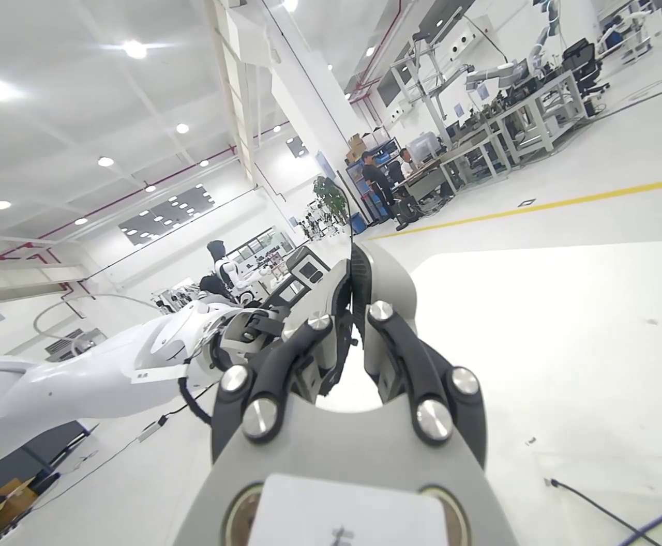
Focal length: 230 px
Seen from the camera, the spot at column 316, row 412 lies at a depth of 0.2 ft.
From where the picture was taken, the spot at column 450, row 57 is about 14.4 ft away.
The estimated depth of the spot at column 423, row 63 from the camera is 13.9 ft.
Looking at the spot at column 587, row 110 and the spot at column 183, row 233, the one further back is the spot at column 183, row 233.
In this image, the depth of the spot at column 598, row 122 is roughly 10.0 ft.
